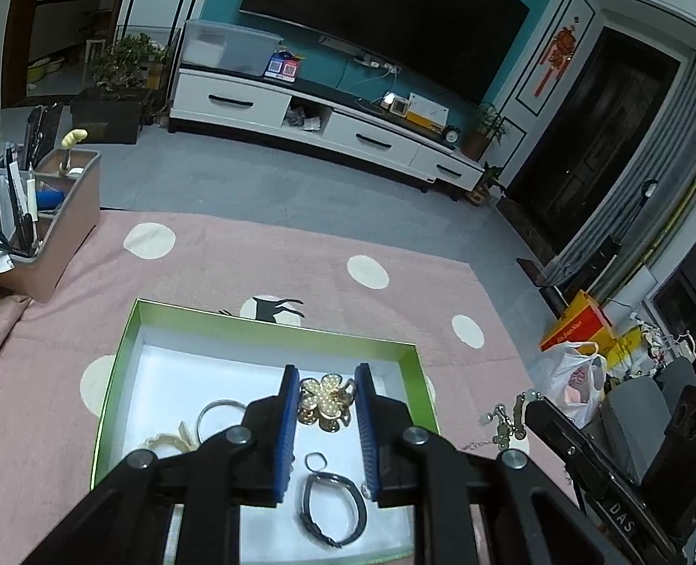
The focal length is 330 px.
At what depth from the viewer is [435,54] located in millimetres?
1642

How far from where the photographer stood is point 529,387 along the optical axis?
49.0cm

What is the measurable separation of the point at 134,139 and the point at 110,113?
0.19 metres

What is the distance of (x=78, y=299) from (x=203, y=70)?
1.47 metres

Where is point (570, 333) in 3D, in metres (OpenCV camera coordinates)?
(1.090, 0.239, 1.311)

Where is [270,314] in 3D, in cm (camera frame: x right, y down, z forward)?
(-9.1, 3.8, 37.6)

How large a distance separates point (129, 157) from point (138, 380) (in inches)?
54.33

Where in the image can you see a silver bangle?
(218, 411)

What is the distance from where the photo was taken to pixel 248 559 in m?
0.18

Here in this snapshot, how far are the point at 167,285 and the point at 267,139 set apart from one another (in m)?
1.56

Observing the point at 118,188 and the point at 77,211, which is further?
the point at 118,188

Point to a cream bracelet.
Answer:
(169, 439)

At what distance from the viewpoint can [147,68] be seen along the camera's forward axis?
46.89 inches

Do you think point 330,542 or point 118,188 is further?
point 118,188

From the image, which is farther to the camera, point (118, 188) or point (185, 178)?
point (185, 178)

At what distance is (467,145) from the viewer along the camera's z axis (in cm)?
215.6

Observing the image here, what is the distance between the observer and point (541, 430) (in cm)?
15.5

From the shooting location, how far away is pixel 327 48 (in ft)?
5.11

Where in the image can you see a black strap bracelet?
(334, 506)

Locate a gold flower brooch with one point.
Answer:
(325, 403)

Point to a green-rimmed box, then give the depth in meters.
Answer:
[273, 326], 0.276 meters

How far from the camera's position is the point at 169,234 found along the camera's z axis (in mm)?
383

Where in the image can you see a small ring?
(317, 460)
